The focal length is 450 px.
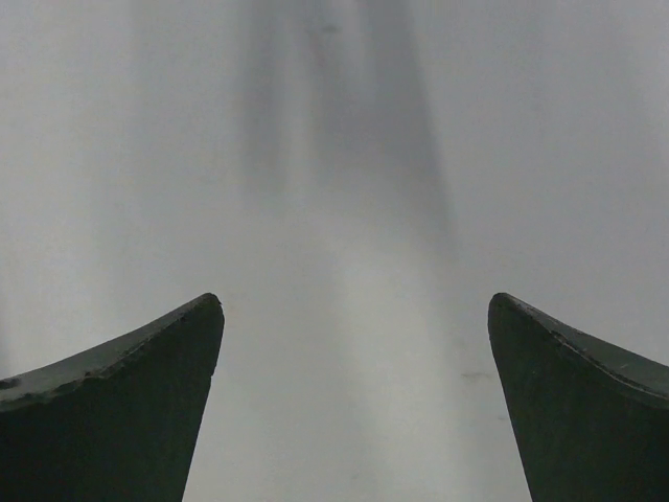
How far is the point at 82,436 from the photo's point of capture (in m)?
0.078

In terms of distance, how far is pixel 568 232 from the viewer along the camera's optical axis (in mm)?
205

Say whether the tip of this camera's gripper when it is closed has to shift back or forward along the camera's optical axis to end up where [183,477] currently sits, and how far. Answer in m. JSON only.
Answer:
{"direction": "back", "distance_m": 0.029}

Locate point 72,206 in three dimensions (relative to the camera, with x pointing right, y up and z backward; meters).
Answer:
(-0.148, 0.025, -0.260)

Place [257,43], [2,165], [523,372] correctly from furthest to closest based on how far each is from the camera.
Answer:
[2,165] → [257,43] → [523,372]

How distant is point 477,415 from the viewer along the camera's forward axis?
0.203 metres

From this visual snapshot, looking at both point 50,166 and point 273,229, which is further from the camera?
point 50,166

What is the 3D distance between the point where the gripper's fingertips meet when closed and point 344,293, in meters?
0.074

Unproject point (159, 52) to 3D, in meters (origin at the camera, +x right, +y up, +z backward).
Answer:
(-0.100, 0.114, -0.262)

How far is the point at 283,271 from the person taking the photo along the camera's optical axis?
23.0 cm

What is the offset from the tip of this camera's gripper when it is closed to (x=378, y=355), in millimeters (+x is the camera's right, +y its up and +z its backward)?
(15, -32, -66)

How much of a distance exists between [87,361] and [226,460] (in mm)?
152

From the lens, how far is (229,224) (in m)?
0.239

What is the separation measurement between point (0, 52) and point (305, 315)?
0.253 meters

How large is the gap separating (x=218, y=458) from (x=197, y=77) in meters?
0.203

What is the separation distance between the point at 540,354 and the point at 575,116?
15.5cm

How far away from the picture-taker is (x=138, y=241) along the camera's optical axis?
0.816 ft

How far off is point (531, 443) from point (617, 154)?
0.519 ft

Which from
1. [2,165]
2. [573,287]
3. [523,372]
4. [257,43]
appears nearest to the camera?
[523,372]

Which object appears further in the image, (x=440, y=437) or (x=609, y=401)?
(x=440, y=437)

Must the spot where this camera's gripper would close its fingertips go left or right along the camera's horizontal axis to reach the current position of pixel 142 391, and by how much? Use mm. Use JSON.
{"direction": "left", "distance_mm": 48}

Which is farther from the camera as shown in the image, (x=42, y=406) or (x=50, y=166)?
(x=50, y=166)

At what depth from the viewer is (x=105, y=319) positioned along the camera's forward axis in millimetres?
247

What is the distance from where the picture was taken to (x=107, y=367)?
91 mm

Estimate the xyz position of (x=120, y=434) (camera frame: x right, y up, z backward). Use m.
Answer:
(-0.042, -0.036, -0.090)

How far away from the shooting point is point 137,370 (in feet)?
0.318

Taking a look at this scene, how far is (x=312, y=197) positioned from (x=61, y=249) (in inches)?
5.76
